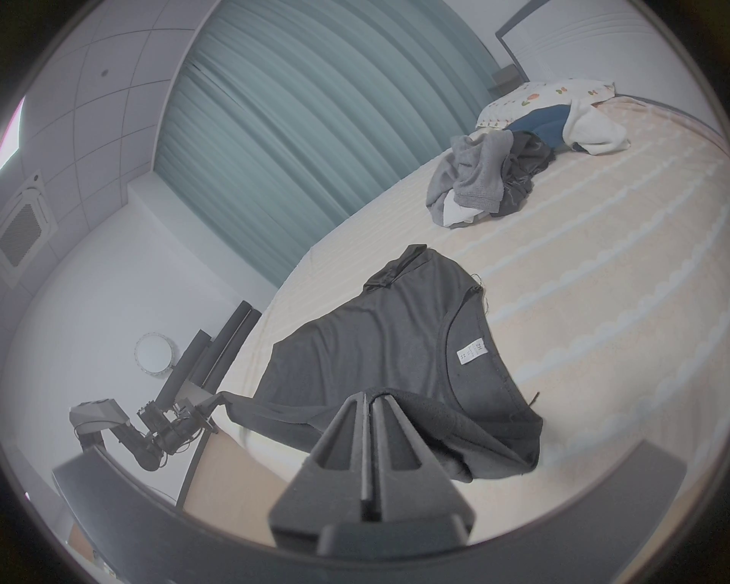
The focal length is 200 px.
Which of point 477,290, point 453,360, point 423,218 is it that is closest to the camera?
point 453,360

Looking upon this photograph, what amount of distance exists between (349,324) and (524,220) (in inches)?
14.82

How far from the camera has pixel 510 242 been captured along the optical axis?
0.832 feet

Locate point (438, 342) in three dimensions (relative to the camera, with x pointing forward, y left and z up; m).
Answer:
(0.236, -0.095, -0.064)

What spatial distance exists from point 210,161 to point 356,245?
85.95 inches

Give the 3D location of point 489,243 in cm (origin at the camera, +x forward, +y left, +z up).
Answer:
(28.6, -20.7, 7.9)

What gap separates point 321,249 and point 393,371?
111.4cm

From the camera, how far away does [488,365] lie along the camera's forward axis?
17.5cm

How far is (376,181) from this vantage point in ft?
4.900

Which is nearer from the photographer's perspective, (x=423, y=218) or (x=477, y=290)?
(x=477, y=290)

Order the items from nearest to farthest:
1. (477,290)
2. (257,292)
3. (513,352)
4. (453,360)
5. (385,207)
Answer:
(513,352) → (453,360) → (477,290) → (385,207) → (257,292)

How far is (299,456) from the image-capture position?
0.255 metres

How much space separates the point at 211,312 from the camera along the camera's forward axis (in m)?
2.057

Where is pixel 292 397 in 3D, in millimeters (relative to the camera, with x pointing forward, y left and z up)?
(362, 147, -218)

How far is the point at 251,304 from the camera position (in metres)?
2.413

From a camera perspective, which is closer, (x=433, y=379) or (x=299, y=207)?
(x=433, y=379)

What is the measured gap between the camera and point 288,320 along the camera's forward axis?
73.2 centimetres

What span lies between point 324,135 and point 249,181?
3.107 feet

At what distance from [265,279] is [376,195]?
1956mm

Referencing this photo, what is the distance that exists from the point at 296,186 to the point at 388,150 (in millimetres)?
890

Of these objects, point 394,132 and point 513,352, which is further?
point 394,132

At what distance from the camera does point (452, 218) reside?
36.2cm

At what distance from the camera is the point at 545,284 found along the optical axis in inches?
7.02
